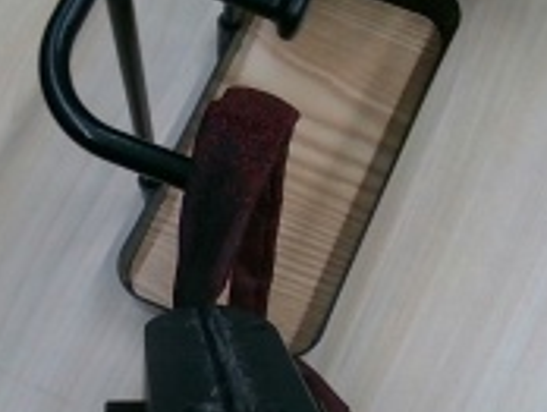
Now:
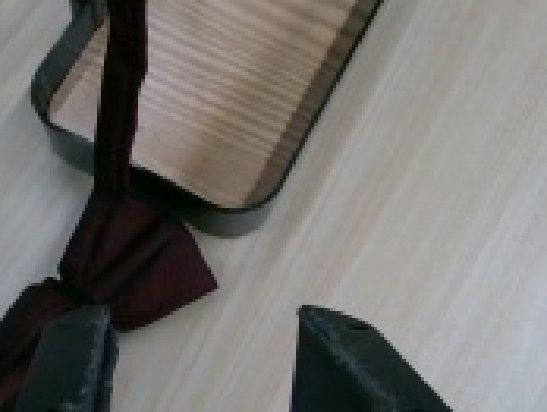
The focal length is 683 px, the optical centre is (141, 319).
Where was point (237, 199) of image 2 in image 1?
[288, 338]
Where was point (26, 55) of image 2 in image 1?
[104, 223]
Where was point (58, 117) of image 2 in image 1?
[137, 279]
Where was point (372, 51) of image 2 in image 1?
[388, 196]
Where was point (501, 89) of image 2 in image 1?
[499, 221]
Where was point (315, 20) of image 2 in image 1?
[339, 179]
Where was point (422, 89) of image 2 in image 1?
[432, 226]
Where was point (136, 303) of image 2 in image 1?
out of view
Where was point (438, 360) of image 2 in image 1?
out of view
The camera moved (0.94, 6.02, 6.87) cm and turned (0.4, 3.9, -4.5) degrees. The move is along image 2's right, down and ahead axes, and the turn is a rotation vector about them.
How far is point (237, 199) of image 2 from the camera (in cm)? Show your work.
In image 1: (288, 338)
Lens distortion: small
With the camera's turn undone = (288, 338) rotated by (-0.4, -3.9, 4.5) degrees = (238, 352)
Parallax in y = 352 - 199 = 153 px
Pixels from centre = 352 - 319 = 33 px
Depth = (focal length · move down - pixels from centre · move ahead) / parallax = (683 · 6.02 - 33 · 6.87) / 153 = (4111.66 - 226.71) / 153 = 3884.95 / 153 = 25.4 cm
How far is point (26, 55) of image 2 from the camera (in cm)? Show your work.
In image 1: (104, 223)
Lens distortion: small
With the camera's turn undone = (104, 223) rotated by (-0.4, -3.9, 4.5) degrees = (65, 223)
Parallax in y = 223 - 55 = 168 px
Pixels from centre = 223 - 319 = -96 px
Depth = (focal length · move down - pixels from centre · move ahead) / parallax = (683 · 6.02 - (-96) · 6.87) / 168 = (4111.66 - (-659.52)) / 168 = 4771.18 / 168 = 28.4 cm
